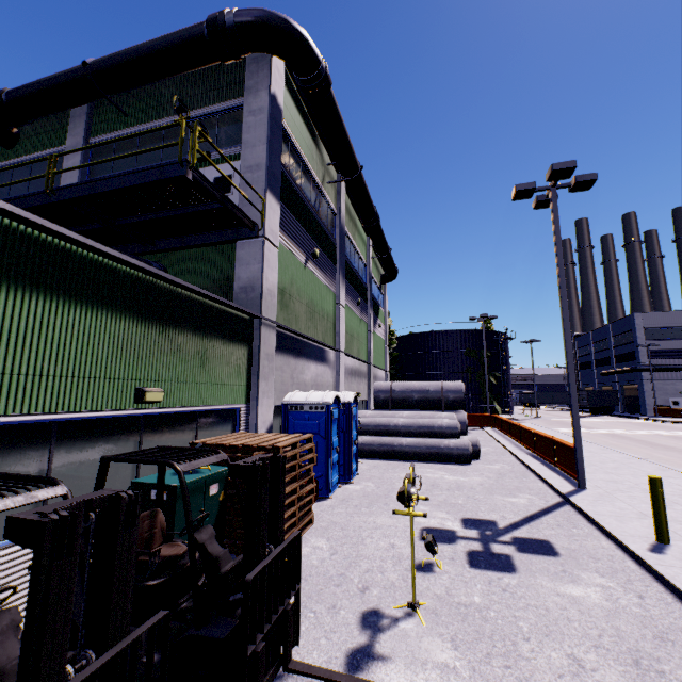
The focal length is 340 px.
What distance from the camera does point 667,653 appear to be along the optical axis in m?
3.88

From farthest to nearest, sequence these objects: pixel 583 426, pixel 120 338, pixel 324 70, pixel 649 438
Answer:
1. pixel 583 426
2. pixel 649 438
3. pixel 324 70
4. pixel 120 338

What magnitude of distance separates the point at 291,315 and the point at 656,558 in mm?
10801

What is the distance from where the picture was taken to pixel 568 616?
4.52 meters

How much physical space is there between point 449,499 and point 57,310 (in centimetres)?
979

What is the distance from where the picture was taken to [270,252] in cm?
1056

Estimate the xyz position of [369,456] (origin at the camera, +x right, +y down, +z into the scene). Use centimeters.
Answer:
(129, 529, 1561)

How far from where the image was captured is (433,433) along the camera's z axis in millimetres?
15438

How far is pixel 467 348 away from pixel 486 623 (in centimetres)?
4744

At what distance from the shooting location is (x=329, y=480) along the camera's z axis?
31.6ft

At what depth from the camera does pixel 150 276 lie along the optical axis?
251 inches

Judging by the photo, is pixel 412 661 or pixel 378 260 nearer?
pixel 412 661

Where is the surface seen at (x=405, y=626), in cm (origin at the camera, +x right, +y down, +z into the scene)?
(82, 361, 432)

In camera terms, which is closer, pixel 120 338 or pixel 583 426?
pixel 120 338

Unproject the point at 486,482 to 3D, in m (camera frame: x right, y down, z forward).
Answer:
(4.88, 4.74, 11.45)

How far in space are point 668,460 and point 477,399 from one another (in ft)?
106

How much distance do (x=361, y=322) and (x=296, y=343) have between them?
37.5 ft

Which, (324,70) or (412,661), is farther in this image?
(324,70)

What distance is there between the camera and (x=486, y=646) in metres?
3.98

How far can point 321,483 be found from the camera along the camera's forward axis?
9703mm

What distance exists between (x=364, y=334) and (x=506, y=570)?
19.4 metres

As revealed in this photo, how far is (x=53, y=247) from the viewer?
4797 millimetres

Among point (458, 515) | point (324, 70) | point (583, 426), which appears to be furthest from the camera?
point (583, 426)
